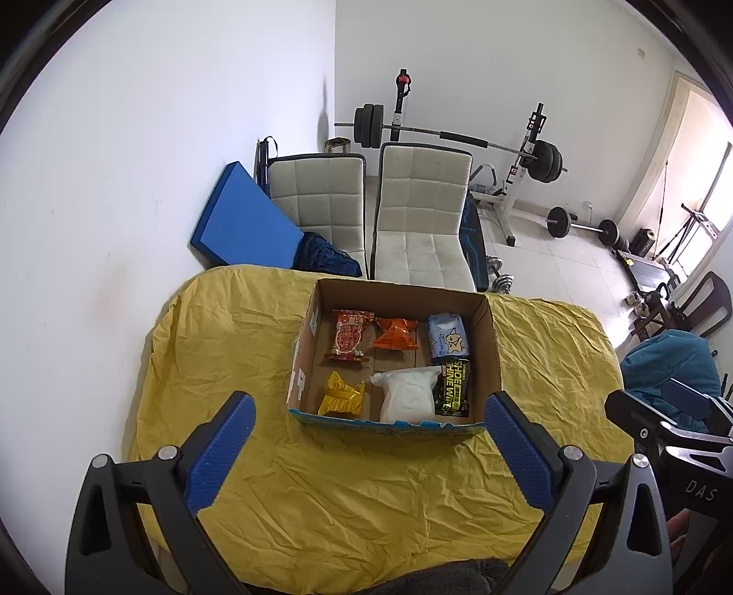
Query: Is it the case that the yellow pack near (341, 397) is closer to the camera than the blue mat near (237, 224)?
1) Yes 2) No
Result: 1)
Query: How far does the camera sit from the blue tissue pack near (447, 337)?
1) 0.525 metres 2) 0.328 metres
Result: 1)
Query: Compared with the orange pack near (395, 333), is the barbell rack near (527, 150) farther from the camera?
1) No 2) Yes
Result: 2)
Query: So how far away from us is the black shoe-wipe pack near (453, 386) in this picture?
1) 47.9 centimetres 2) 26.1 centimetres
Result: 1)
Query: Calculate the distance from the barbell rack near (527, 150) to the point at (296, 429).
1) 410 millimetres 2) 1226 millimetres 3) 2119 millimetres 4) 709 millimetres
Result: 3)
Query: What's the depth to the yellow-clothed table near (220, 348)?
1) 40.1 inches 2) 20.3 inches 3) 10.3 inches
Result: 2)
